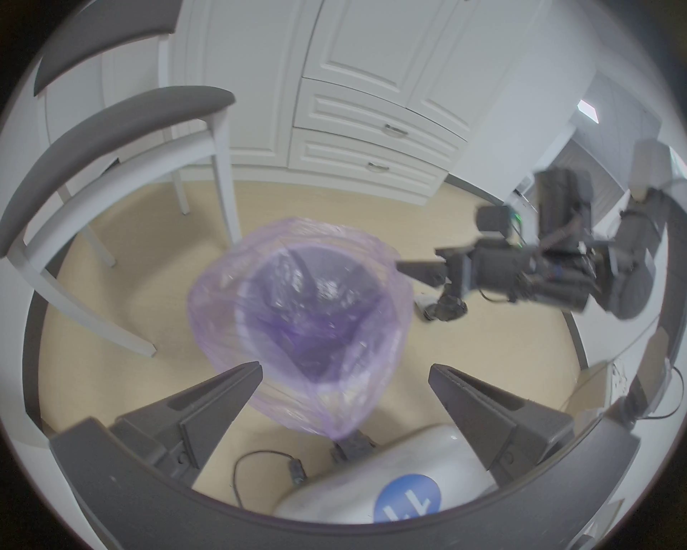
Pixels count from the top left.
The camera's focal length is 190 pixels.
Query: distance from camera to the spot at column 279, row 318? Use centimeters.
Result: approximately 29 cm
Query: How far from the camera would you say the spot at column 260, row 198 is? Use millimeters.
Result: approximately 682 mm
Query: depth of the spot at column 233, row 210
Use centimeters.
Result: approximately 32 cm
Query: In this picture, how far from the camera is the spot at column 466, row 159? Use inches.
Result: approximately 49 in
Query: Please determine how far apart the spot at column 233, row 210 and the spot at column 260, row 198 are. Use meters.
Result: approximately 0.42 m
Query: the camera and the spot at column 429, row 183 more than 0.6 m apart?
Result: yes
